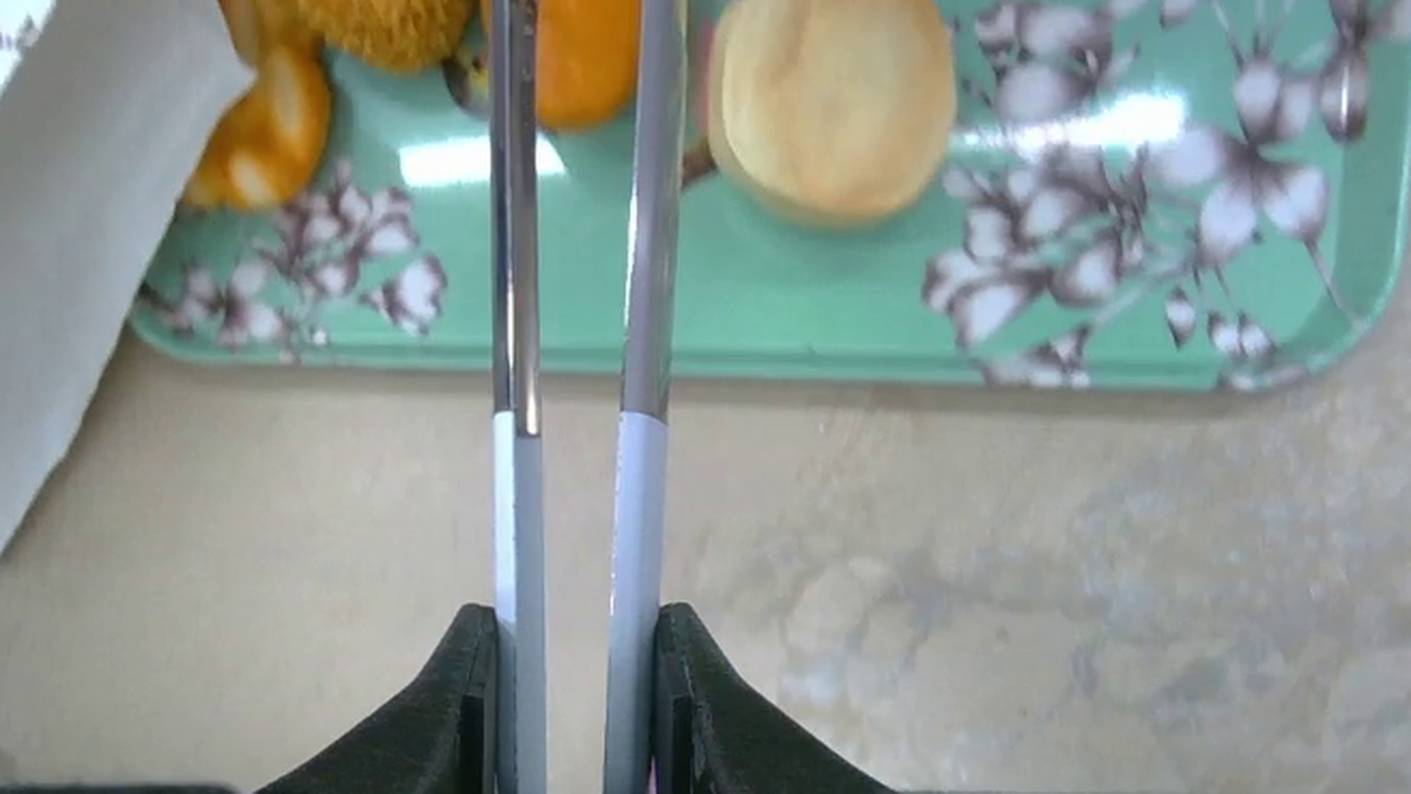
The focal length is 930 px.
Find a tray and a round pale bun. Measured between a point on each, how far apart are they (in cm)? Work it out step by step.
Tray: pixel (1147, 244), depth ≈ 30.3 cm
Round pale bun: pixel (831, 67), depth ≈ 27.2 cm
Offset in the image plane ≈ 12.0 cm
Depth offset = 30.3 - 27.2 = 3.1 cm
Total distance = sqrt(offset in the image plane^2 + depth offset^2) = sqrt(12.0^2 + 3.1^2) = 12.4 cm
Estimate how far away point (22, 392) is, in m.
0.35
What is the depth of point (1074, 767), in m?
0.32
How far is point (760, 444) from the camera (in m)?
0.34
